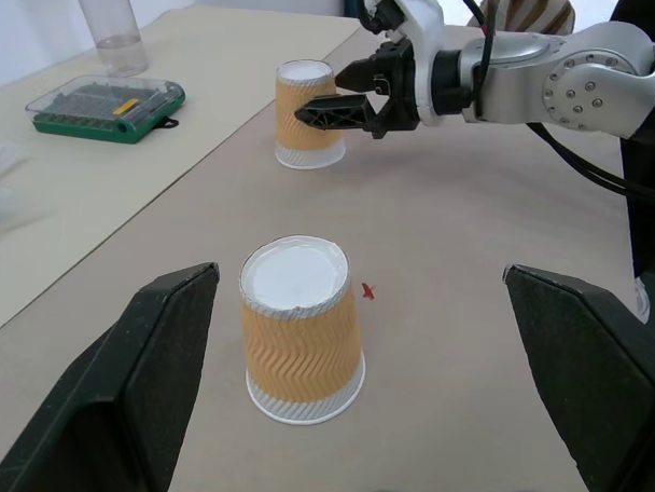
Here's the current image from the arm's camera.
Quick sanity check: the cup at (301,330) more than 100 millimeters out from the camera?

Yes

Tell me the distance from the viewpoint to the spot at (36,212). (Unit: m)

0.37

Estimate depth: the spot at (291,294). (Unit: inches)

7

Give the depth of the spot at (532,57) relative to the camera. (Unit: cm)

29

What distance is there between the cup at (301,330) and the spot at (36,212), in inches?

12

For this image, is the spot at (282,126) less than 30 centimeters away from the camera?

No

